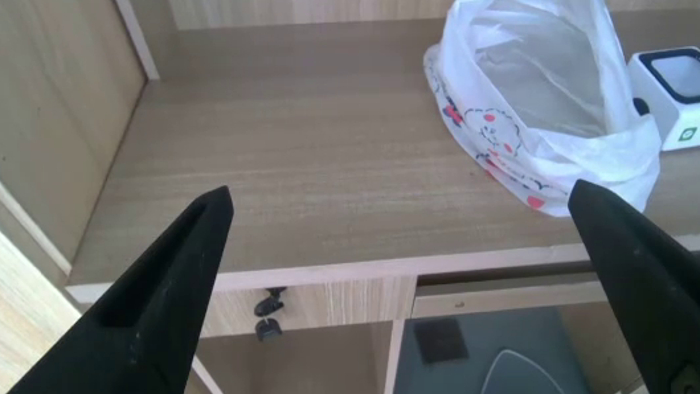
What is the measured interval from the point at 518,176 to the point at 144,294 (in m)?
0.41

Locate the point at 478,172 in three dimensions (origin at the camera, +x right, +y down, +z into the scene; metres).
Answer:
(0.141, -0.025, 0.477)

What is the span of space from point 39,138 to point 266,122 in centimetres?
23.3

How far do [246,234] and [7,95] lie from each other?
0.21 m

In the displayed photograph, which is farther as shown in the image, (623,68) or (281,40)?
(281,40)

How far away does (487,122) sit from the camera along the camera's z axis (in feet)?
1.44

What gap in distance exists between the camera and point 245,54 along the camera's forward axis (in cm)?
64.2

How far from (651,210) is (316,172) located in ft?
1.15

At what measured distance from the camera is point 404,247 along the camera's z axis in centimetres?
40.6

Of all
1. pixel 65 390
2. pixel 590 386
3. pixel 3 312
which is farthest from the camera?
pixel 590 386

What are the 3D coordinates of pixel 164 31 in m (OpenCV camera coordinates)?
(-0.262, -0.235, 0.636)

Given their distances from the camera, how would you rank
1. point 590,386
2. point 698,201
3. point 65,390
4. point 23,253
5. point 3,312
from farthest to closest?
point 590,386 > point 698,201 > point 3,312 > point 23,253 > point 65,390

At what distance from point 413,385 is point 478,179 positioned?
73.4cm

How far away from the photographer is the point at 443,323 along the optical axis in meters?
1.14

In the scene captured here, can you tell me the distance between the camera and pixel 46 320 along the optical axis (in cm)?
42.0

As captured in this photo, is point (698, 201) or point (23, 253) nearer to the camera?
point (23, 253)

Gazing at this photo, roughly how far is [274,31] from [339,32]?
10.1cm

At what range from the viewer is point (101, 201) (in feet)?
1.47

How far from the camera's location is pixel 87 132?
44.6 centimetres

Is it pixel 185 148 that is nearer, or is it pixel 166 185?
pixel 166 185

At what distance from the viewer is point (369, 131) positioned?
52.4 cm

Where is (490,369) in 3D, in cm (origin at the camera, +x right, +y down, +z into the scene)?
(35.0, 43.1, 105.5)

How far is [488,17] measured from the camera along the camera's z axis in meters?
0.61
